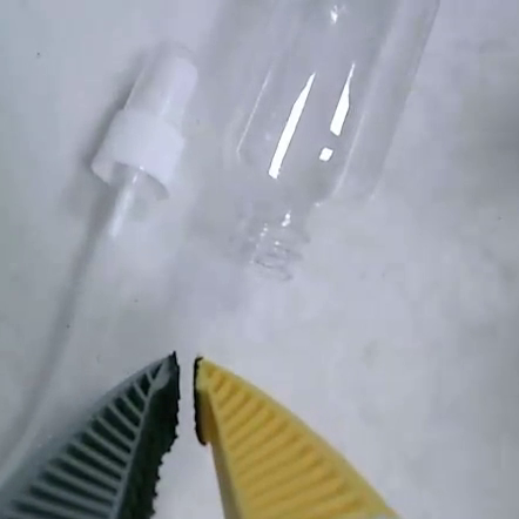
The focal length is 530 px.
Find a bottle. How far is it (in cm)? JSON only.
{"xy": [316, 73], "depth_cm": 17.3}
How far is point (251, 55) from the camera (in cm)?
17.6
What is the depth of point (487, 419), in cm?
14.7
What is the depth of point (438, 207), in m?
0.161
